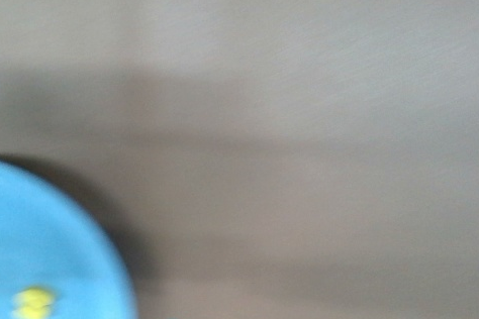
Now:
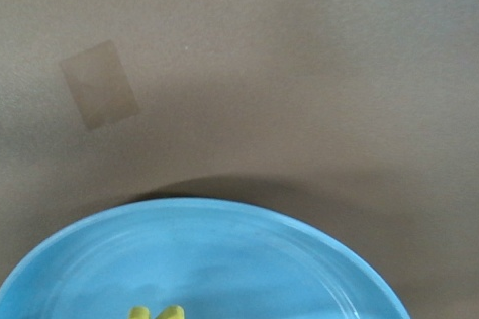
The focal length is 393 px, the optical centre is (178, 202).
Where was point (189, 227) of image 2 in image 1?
[6, 184]
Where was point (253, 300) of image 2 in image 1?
[43, 248]
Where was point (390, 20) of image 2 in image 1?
[161, 90]
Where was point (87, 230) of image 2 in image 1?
out of view
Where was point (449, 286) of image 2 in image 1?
[177, 277]
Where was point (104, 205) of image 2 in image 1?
out of view
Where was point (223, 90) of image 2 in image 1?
[51, 100]
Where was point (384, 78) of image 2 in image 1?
[153, 125]
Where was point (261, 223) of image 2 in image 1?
[50, 194]
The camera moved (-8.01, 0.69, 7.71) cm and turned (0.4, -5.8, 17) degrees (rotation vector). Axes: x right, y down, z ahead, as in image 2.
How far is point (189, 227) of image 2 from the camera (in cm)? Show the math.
Match in image 1: (6, 184)
Lens distortion: small
Corrected for the turn = (6, 184) rotated by (-0.4, 5.8, -17) degrees = (54, 231)
Parallax in x = 54 - 189 = -135 px
Pixels from centre = 54 - 178 = -124 px
Depth = (focal length · move right - pixels from centre · move ahead) / parallax = (393 · (-8.01) - (-124) · 7.71) / (-135) = (-3147.93 - (-956.04)) / (-135) = -2191.89 / (-135) = 16.2 cm
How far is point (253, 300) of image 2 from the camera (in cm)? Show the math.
Match in image 1: (43, 248)
Lens distortion: small
Corrected for the turn = (43, 248) rotated by (-0.4, 5.8, -17) degrees = (104, 280)
Parallax in x = 104 - 253 = -149 px
Pixels from centre = 104 - 178 = -74 px
Depth = (focal length · move right - pixels from centre · move ahead) / parallax = (393 · (-8.01) - (-74) · 7.71) / (-149) = (-3147.93 - (-570.54)) / (-149) = -2577.39 / (-149) = 17.3 cm
